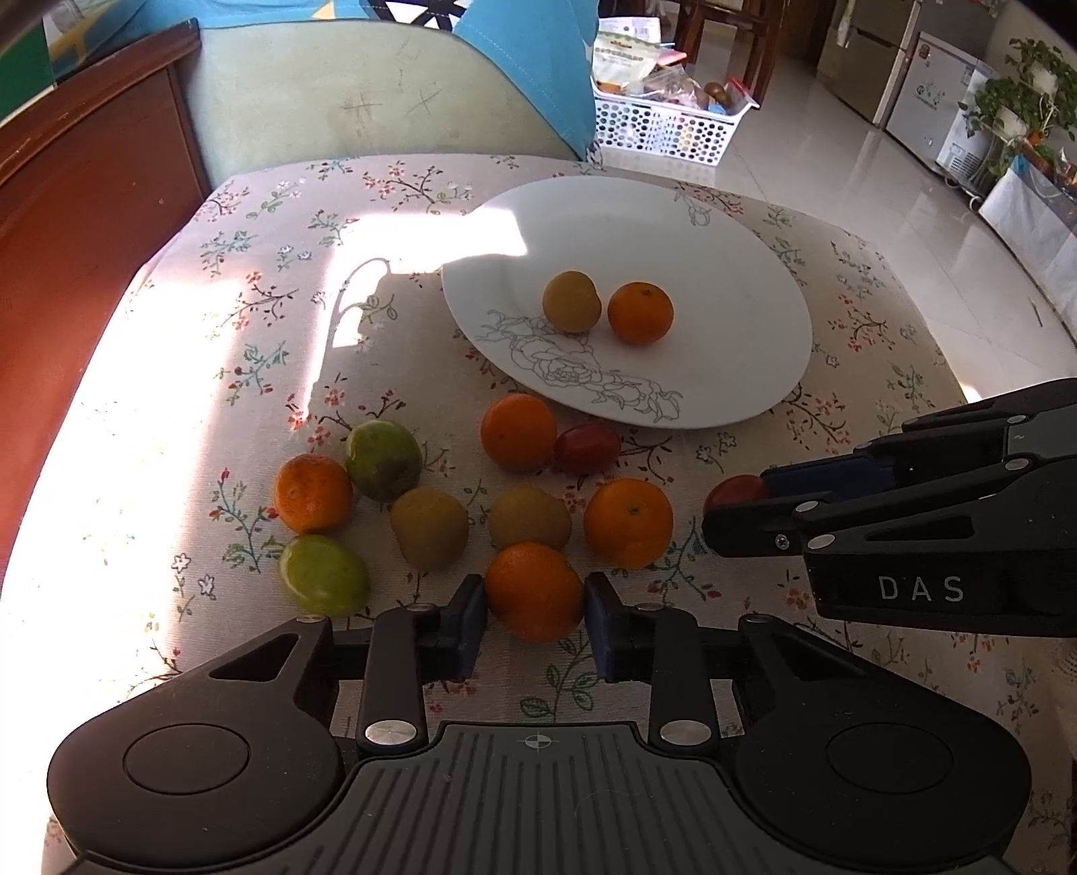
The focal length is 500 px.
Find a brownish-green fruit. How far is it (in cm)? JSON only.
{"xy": [428, 521], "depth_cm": 16.9}
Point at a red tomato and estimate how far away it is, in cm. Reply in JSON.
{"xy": [589, 447], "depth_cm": 19.6}
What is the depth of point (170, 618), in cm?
15.7
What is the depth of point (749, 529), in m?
0.150
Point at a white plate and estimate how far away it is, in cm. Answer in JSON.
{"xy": [734, 351], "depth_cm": 24.1}
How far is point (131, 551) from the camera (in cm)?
16.7
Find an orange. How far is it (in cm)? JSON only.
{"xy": [532, 587], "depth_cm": 13.9}
